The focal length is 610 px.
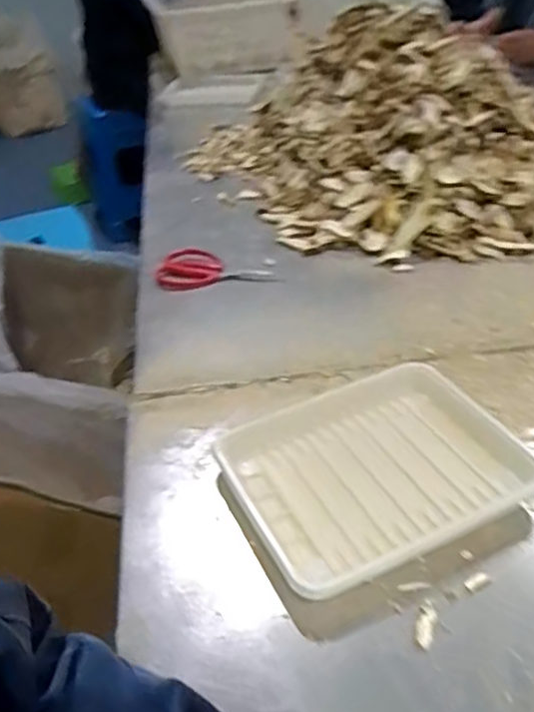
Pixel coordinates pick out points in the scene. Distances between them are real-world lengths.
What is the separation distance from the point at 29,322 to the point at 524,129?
99.3 cm

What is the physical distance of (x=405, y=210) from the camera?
0.929 meters

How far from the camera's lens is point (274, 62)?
1686mm

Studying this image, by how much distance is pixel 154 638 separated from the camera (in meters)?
0.458

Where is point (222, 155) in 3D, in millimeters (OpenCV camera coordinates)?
(-91, -398, 1250)

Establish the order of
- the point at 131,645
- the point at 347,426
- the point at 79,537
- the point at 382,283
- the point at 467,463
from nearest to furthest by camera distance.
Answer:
1. the point at 131,645
2. the point at 467,463
3. the point at 347,426
4. the point at 382,283
5. the point at 79,537

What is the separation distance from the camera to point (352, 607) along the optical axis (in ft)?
1.551

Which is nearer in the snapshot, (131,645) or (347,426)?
(131,645)

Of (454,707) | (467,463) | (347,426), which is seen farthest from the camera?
(347,426)

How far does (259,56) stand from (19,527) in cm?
141.3

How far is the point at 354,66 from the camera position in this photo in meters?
1.099

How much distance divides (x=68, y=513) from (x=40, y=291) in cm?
49.1

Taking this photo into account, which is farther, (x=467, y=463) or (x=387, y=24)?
(x=387, y=24)

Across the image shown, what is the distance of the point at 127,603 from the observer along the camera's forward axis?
0.484 m

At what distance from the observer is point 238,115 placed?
152.7cm

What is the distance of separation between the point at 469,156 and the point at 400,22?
326mm

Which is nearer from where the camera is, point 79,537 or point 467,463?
point 467,463

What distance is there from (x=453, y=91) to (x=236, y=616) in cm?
86.5

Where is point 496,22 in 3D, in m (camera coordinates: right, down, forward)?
(0.635, -0.918, 1.782)

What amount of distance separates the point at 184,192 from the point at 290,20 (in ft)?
3.970

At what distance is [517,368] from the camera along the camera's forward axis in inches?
27.89

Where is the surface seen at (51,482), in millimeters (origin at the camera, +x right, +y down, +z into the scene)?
(-342, 201, 937)

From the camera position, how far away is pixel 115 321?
4.298ft
